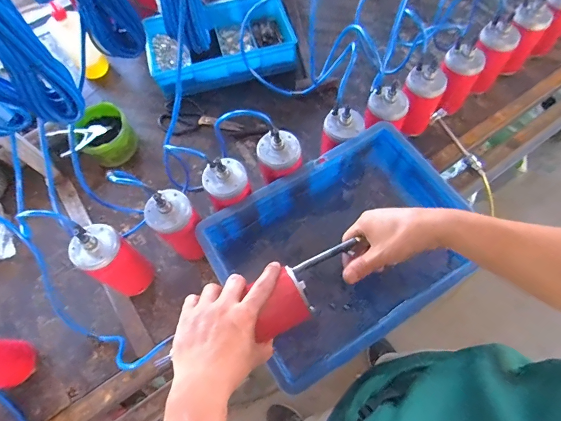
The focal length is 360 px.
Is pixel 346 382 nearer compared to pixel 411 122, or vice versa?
pixel 411 122

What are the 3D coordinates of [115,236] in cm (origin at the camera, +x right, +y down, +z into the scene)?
(-25.9, 4.0, 55.8)

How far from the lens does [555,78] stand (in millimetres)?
860

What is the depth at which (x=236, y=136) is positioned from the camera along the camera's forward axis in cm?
84.7

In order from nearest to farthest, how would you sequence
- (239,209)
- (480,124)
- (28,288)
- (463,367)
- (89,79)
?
1. (463,367)
2. (239,209)
3. (28,288)
4. (480,124)
5. (89,79)

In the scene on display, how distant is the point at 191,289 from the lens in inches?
26.88

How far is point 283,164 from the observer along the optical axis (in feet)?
1.954

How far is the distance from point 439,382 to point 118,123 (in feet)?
2.480

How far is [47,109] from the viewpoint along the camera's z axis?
44.1 centimetres

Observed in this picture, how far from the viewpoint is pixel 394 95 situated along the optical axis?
0.665 m

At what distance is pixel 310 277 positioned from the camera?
60.1 centimetres

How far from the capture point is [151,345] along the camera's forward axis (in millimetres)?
649

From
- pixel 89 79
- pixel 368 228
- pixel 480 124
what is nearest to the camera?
pixel 368 228

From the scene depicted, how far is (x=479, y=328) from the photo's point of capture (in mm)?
1318

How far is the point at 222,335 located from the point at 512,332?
1.292 m

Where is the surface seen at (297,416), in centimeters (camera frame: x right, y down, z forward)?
(6.0, 70.8, 122.2)

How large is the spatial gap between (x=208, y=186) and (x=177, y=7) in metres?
0.258

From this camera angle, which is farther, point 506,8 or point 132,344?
point 506,8

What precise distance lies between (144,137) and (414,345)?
1195 mm

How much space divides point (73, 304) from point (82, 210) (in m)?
0.200

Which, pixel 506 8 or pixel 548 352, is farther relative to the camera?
pixel 548 352

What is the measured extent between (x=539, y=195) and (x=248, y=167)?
1466 millimetres

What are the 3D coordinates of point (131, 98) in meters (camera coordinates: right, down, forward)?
(-0.365, -0.276, 0.874)
